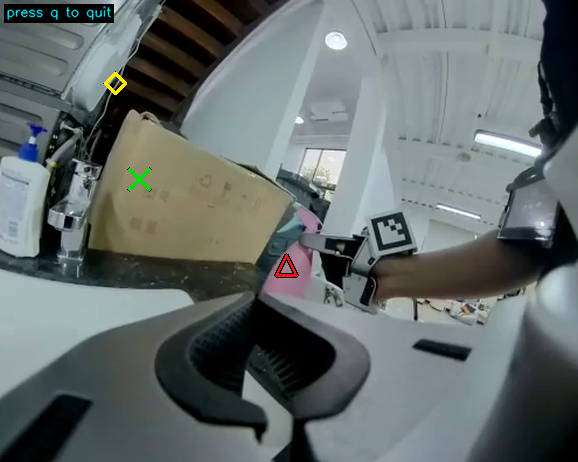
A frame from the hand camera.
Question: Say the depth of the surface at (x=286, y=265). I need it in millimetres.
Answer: 345

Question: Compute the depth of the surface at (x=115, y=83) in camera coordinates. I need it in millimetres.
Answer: 859

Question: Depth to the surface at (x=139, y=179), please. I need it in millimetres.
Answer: 259

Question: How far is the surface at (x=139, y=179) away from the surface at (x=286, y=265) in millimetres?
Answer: 341

